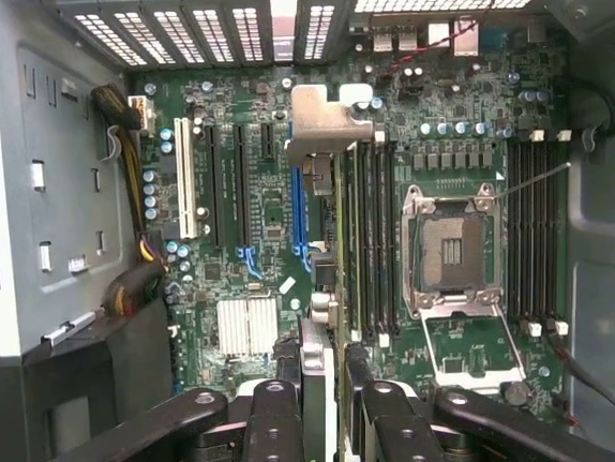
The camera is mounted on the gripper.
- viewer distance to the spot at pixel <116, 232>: 279mm
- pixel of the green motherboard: <267, 212>
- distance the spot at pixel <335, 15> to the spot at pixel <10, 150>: 172mm
